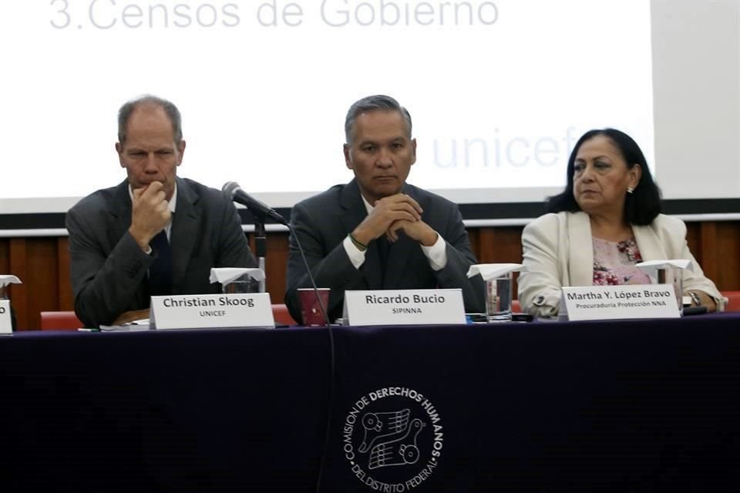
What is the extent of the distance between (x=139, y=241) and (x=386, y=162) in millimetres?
905

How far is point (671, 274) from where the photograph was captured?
4.53 m

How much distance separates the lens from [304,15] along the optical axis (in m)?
8.11

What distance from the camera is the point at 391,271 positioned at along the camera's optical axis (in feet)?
18.9

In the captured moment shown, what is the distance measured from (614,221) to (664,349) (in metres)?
2.51

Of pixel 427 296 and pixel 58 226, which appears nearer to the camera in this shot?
pixel 427 296

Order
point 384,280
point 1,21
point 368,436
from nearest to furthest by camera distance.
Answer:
1. point 368,436
2. point 384,280
3. point 1,21

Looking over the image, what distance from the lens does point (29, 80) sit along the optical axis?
26.3ft

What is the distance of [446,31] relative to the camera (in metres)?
8.16

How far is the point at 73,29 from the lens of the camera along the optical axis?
8.02 meters

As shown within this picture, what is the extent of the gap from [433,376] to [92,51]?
4334mm

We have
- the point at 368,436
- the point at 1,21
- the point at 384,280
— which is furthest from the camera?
the point at 1,21

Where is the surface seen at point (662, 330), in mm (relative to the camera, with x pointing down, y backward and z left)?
(173, -4070, -601)

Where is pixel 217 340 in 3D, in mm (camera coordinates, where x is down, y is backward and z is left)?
(185, -3924, 301)

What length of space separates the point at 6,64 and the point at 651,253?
2.99m

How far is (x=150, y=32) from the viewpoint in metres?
8.02

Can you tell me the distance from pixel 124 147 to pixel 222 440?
78.4 inches

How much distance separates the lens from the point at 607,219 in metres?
6.53

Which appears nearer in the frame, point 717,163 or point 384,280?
point 384,280

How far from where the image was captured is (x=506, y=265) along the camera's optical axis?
4590 millimetres

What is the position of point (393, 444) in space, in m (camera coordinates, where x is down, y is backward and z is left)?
(0.39, -3.90, -0.05)

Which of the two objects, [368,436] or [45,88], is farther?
[45,88]

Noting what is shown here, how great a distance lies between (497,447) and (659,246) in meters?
2.50
